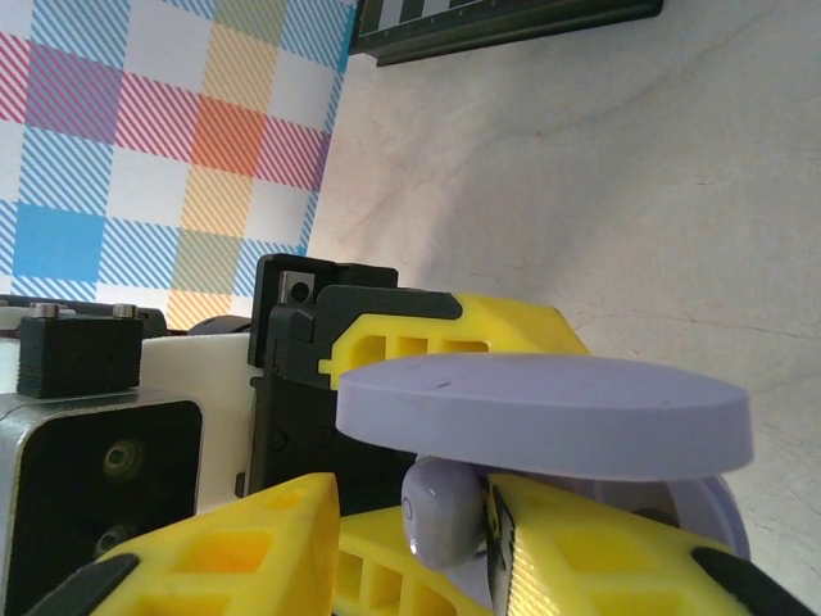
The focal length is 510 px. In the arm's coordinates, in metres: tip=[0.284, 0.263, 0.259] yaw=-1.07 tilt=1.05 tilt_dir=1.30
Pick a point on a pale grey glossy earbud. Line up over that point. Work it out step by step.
Pale grey glossy earbud: pixel (443, 506)
Spot straight below the gripper: (412, 499)
Gap right in the image: about 0.009 m
Gap up in the image: about 0.001 m
Image right, in the arm's axes = (cos(yaw), sin(yaw)) = (cos(-1.07), sin(-1.07)) = (0.480, -0.877)
Image up, in the arm's axes = (-sin(yaw), cos(yaw)) = (0.877, 0.480)
Move = gap right * image right + gap up * image up = 0.009 * (0.480, -0.877) + 0.001 * (0.877, 0.480) = (0.005, -0.007) m
Target = tip + move = (0.284, 0.263) + (0.005, -0.007) = (0.289, 0.256) m
Distance to move = sqrt(0.005^2 + (-0.007)^2) = 0.009 m
Lined up before moving (within 0.02 m)? 0.009 < 0.02, so yes
